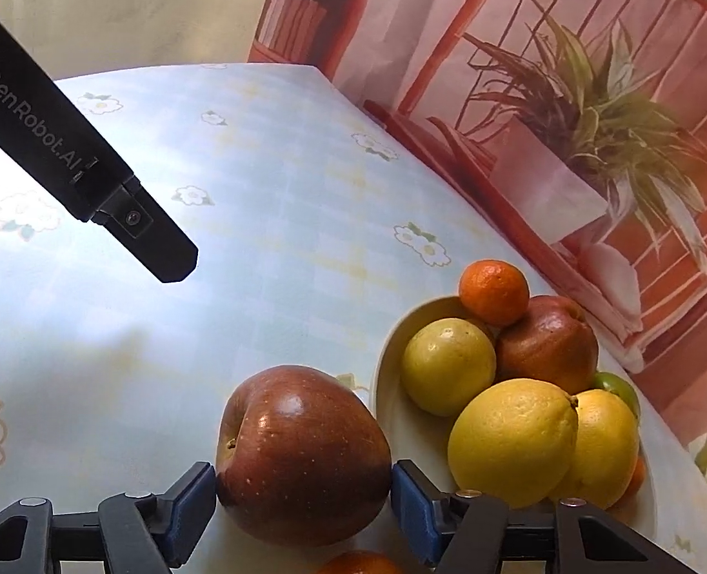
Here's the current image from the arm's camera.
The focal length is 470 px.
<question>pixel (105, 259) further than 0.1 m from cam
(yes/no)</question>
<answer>yes</answer>
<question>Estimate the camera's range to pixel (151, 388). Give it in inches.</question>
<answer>7.6 in</answer>
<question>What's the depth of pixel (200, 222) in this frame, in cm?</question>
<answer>28.0 cm</answer>
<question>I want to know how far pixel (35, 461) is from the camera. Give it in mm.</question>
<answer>149 mm</answer>
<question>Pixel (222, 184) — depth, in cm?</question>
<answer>31.4 cm</answer>
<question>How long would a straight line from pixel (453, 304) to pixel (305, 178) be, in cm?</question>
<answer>15.4 cm</answer>
